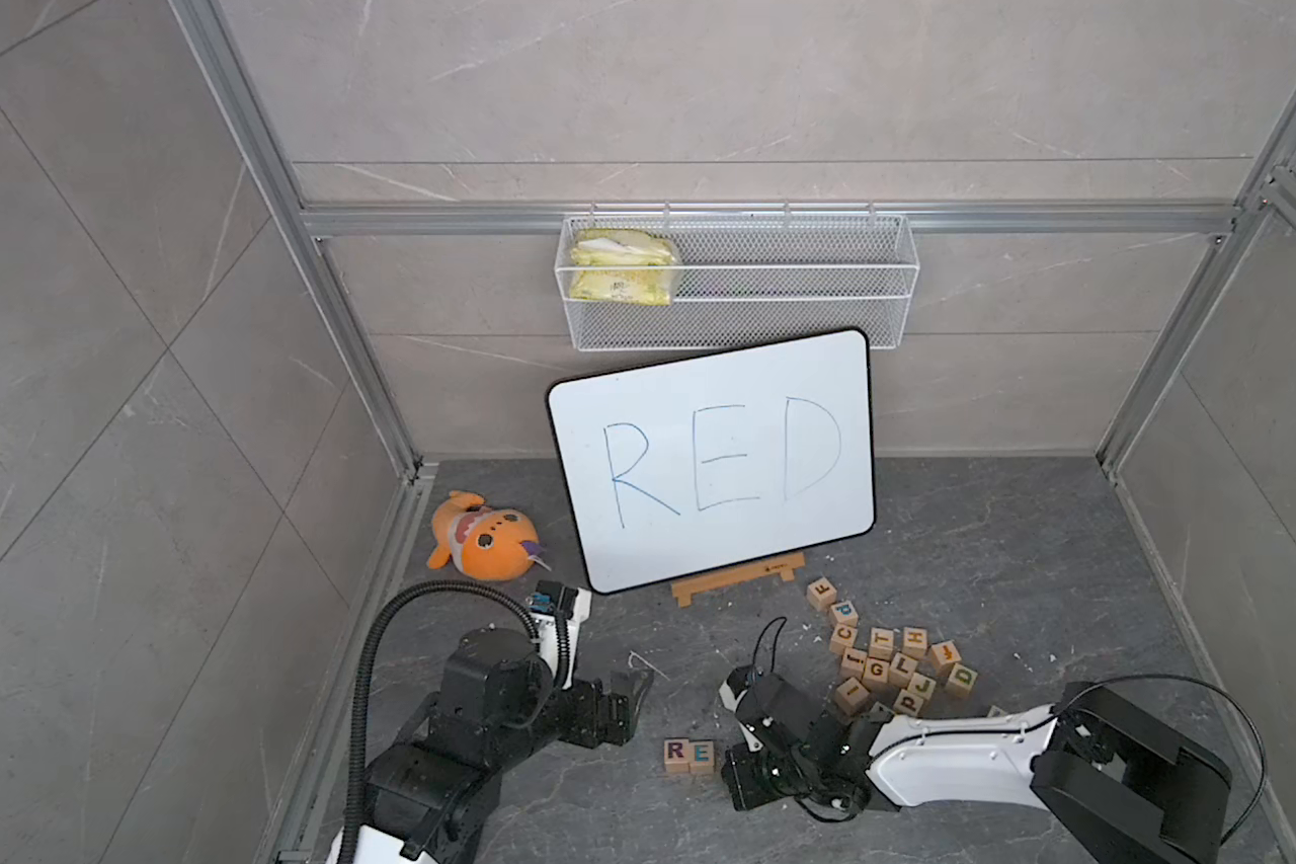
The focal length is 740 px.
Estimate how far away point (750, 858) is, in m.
0.836
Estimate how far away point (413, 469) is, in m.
1.256
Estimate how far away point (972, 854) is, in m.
0.839
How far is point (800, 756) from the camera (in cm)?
69.5
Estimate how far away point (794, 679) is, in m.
0.976
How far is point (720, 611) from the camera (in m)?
1.046
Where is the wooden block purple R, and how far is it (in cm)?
(680, 754), 88.4 cm
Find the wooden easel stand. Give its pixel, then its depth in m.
(787, 567), 1.040 m
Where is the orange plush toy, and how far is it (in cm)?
(491, 544), 101.3 cm
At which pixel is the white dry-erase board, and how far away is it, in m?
(687, 466), 0.953 m
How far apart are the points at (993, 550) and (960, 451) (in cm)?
22.4
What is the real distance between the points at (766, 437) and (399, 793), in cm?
62.0
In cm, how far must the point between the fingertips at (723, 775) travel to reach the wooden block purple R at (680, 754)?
5.8
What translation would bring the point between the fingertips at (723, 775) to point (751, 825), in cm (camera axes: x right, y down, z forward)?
3.3, 4.7, -3.0
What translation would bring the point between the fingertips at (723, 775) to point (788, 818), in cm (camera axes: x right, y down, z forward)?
7.6, 4.2, -2.5
